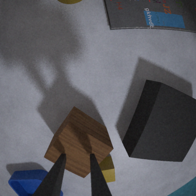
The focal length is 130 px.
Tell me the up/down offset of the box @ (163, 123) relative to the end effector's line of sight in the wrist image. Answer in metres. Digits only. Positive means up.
+0.028
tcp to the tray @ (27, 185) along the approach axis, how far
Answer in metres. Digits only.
0.072
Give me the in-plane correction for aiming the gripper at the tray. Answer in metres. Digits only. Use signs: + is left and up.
[+0.124, -0.144]
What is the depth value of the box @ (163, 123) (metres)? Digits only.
0.149
